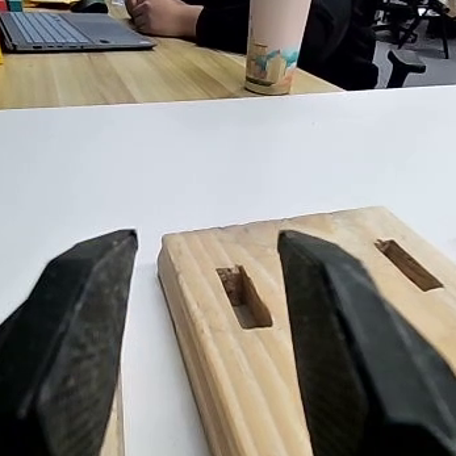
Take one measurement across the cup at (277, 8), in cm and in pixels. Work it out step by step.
Actual span ≈ 7.0 cm
Endpoints: (249, 7), (309, 10)
Span in the image = √((309 − 249)² + (10 − 7)²) = 60 px
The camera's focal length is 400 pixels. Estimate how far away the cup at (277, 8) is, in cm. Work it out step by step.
Depth = focal length × actual span ÷ span in the image = 400 × 7.0 ÷ 60 = 46.7 cm
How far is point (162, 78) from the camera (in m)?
0.534
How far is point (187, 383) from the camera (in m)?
0.162
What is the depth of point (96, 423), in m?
0.068
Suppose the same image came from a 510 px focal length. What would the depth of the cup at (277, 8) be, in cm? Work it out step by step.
Depth = focal length × actual span ÷ span in the image = 510 × 7.0 ÷ 60 = 59.5 cm
